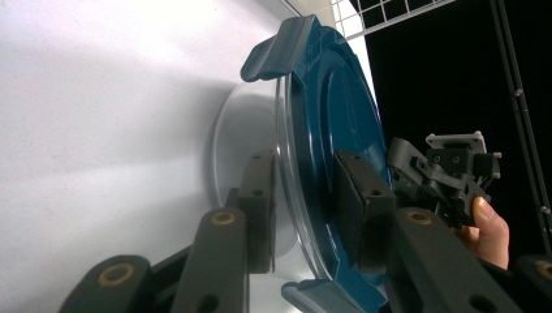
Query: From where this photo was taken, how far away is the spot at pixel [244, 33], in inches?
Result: 7.9 in
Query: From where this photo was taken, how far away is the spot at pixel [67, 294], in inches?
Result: 3.5 in
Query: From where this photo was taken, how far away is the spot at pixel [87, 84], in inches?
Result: 4.1 in
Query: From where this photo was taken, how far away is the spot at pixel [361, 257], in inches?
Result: 3.0 in
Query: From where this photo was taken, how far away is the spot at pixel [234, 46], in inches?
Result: 7.5 in
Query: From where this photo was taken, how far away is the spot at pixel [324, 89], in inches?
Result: 4.6 in
